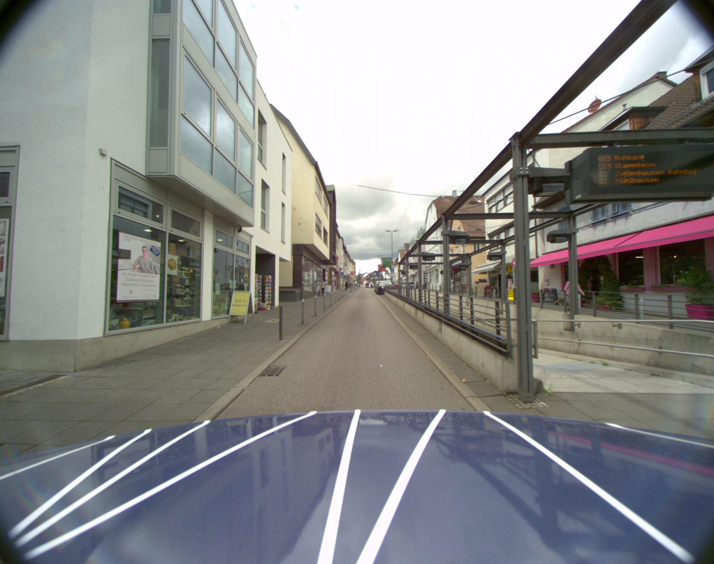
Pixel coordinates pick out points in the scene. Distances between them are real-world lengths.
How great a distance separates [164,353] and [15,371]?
2.03 m

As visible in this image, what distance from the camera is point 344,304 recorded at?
18.2 m

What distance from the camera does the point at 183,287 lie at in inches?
275

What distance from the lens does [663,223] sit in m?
10.0

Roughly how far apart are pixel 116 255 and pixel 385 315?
8.88 meters

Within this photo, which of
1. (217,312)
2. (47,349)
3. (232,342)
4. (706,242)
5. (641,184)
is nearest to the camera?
(641,184)

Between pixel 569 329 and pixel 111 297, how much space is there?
9850mm

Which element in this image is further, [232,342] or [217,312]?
[217,312]

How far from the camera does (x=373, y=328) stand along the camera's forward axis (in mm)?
8339

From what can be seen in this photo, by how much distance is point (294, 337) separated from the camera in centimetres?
752

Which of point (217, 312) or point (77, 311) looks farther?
point (217, 312)

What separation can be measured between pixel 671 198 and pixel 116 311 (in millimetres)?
8629

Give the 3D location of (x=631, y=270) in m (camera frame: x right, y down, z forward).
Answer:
(17.20, -0.91, 15.80)

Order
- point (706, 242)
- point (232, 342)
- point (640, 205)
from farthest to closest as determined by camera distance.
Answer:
point (706, 242), point (232, 342), point (640, 205)

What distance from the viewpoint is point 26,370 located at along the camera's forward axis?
412cm

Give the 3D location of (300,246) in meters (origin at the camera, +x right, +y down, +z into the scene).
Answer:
(-4.45, -2.93, 19.44)

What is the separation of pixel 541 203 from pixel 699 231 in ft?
32.2

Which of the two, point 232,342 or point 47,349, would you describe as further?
point 232,342

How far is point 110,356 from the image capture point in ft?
15.6

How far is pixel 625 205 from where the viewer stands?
9.68 ft

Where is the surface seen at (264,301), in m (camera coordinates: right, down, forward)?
(-5.05, 0.90, 13.42)

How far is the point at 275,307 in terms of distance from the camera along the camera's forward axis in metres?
13.8

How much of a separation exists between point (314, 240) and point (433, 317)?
1454 centimetres
